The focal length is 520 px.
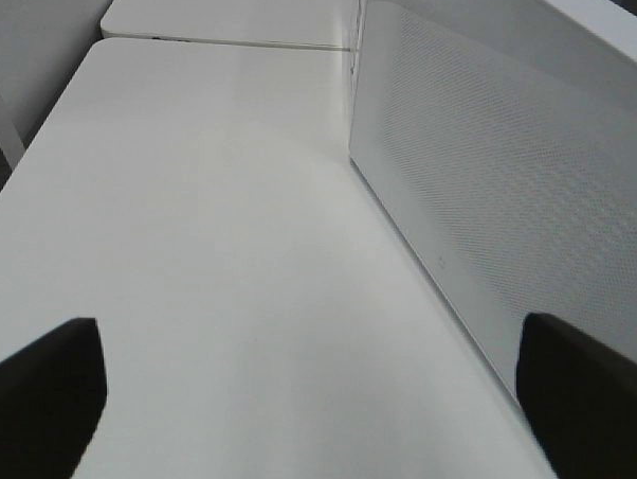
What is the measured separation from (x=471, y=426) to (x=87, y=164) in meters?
0.42

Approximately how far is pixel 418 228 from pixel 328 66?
297mm

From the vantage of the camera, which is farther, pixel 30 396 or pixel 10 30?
pixel 10 30

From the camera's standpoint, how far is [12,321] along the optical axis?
15.80 inches

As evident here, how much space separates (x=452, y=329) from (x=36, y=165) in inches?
16.59

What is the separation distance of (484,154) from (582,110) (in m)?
0.08

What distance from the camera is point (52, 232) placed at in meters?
0.46

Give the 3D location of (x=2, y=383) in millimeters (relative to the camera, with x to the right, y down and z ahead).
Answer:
(-52, 24, 88)

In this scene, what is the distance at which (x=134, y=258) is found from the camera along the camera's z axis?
44.4 cm

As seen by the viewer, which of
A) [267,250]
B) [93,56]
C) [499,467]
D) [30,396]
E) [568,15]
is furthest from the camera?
[93,56]

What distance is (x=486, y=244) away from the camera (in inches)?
13.70

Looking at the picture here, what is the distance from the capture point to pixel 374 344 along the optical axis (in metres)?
0.40

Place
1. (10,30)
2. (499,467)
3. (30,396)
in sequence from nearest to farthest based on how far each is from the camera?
(30,396) < (499,467) < (10,30)

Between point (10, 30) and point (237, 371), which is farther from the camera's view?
point (10, 30)

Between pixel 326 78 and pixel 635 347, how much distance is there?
1.531 feet

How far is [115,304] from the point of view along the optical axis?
413 millimetres

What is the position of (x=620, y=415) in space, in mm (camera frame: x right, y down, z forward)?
(50, 29, 88)

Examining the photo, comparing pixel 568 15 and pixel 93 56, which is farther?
pixel 93 56

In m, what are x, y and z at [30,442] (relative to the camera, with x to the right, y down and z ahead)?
(-0.050, 0.035, 0.092)

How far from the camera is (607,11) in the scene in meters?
0.24

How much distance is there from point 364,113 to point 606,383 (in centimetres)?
40.6

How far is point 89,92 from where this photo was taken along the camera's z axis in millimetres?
598

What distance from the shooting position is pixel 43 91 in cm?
60.9
